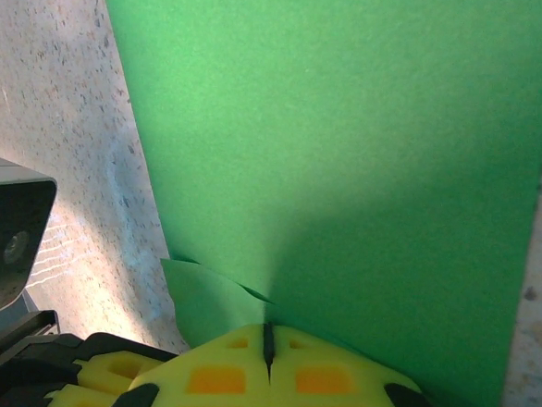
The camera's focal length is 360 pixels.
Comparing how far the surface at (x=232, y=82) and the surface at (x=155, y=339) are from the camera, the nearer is the surface at (x=232, y=82).
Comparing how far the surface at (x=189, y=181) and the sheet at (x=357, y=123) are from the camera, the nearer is the sheet at (x=357, y=123).
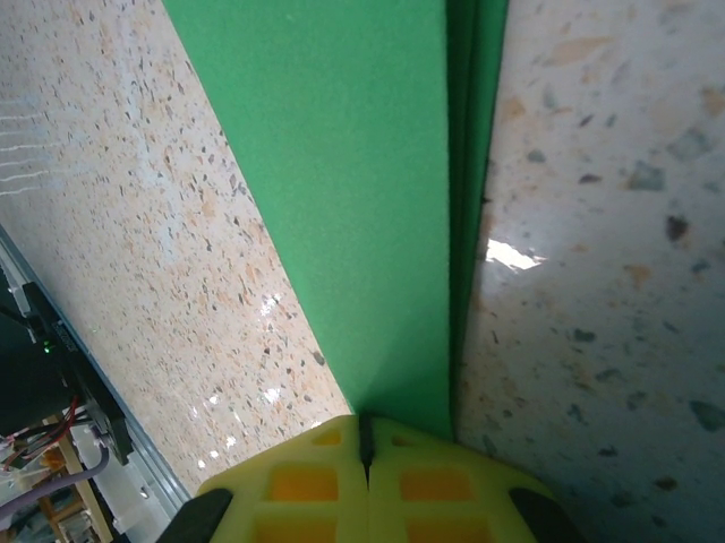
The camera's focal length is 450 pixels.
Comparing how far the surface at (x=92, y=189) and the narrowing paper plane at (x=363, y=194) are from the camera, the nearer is the narrowing paper plane at (x=363, y=194).
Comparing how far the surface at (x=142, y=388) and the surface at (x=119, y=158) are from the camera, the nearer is the surface at (x=119, y=158).
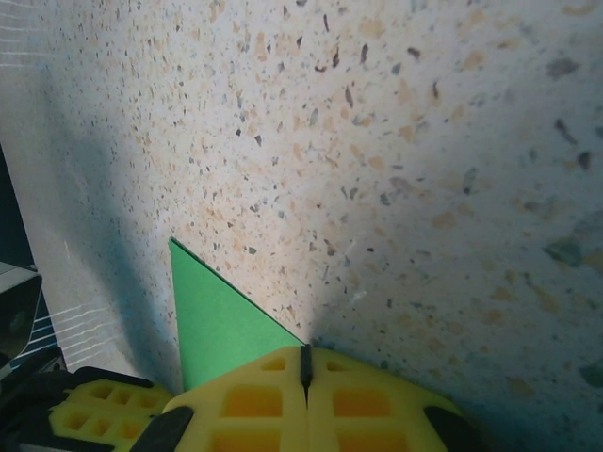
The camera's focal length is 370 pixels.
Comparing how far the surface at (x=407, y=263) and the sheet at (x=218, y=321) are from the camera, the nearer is the surface at (x=407, y=263).
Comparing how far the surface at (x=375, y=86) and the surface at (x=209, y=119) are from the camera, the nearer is the surface at (x=375, y=86).
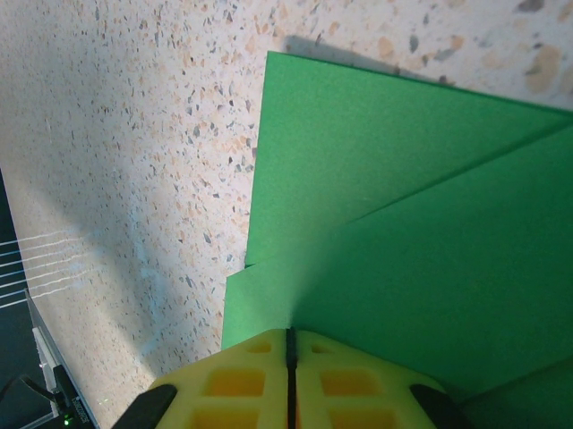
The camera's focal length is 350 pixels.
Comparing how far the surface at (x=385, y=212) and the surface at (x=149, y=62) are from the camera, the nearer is the surface at (x=385, y=212).
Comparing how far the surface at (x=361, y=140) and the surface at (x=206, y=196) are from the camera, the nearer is the surface at (x=361, y=140).
